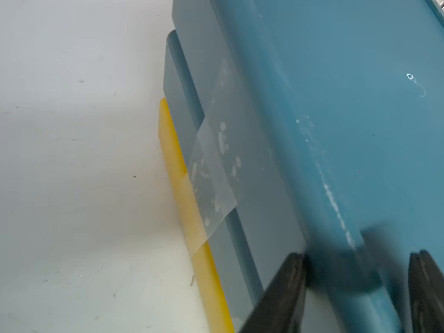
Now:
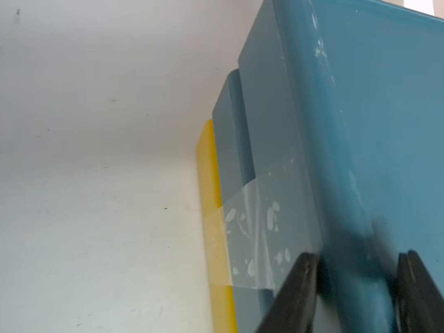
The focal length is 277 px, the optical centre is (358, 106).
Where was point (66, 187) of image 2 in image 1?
[34, 157]
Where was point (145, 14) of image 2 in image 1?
[113, 8]
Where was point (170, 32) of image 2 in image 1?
[138, 23]
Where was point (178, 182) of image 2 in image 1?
[147, 152]
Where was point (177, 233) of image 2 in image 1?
[146, 198]
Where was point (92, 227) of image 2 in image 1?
[60, 192]
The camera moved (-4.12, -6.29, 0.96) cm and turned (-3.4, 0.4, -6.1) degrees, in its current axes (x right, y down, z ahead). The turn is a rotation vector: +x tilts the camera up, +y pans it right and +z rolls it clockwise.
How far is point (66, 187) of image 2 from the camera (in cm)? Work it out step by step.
Match in image 1: (34, 157)
Lens distortion: small
Corrected for the turn = (34, 157) rotated by (3.4, -0.4, 6.1) degrees = (28, 106)
Disparity in y = 106 - 187 = -81 px
Pixels from centre = 106 - 106 = 0 px
Depth = (focal length * move down - pixels from centre * move ahead) / disparity = (277 * (-6.29) - 0 * 0.96) / (-81) = (-1742.33 - 0) / (-81) = -1742.33 / (-81) = 21.5 cm
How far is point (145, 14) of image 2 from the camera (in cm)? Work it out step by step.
Match in image 1: (113, 8)
Lens distortion: small, but non-square pixels can throw off triangulation
Estimated depth ≈ 30.7 cm
